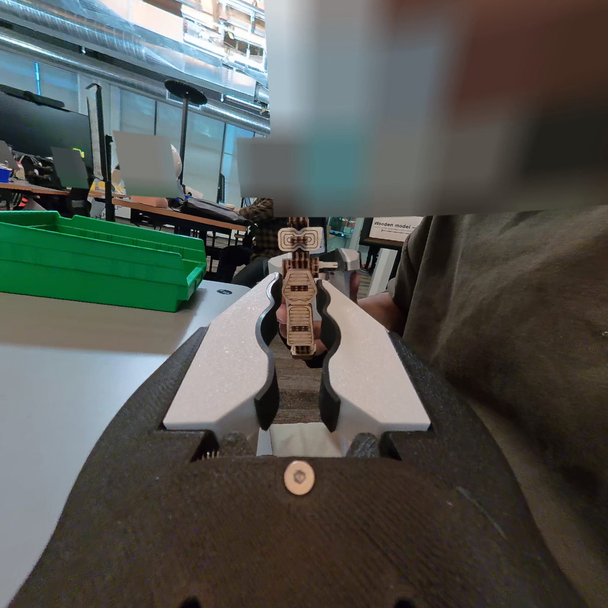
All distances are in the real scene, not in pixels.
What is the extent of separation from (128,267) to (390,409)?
431mm

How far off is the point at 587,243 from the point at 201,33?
5.166 metres

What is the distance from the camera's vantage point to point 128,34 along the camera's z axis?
3637 mm

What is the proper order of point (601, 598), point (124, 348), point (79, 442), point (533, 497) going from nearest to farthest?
1. point (601, 598)
2. point (533, 497)
3. point (79, 442)
4. point (124, 348)

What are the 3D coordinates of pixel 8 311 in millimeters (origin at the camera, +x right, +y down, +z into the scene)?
(-378, 9, 326)

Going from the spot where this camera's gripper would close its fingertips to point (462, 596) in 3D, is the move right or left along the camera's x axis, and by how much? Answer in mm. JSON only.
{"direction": "right", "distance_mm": 23}

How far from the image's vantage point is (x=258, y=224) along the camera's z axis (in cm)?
192.4

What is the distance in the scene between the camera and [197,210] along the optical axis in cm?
155.6

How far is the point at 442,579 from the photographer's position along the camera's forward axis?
0.128 feet

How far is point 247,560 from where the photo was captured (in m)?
0.040

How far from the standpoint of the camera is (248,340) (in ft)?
0.293

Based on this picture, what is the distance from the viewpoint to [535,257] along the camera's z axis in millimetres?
182

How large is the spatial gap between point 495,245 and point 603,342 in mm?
112

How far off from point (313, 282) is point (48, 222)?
622mm

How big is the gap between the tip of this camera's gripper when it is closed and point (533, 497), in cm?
19.2

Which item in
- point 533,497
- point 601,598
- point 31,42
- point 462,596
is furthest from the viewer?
point 31,42

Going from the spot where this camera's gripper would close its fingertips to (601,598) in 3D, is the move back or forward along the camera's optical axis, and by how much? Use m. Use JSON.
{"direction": "back", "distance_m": 0.032}

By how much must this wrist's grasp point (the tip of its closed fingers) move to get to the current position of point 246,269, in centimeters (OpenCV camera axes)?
(-40.3, -22.5, 164.4)

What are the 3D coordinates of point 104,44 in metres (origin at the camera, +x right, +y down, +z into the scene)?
(-2.967, -3.851, 3.790)

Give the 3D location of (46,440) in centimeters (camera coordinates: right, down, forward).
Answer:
(-18.5, 9.8, 18.3)

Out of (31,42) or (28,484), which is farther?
(31,42)

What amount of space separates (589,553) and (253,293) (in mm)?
211

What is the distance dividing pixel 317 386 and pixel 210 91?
6219mm

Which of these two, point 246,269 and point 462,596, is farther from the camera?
point 246,269

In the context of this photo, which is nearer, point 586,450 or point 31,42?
point 586,450

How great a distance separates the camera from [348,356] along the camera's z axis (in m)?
0.084

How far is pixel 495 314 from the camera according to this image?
19.8cm
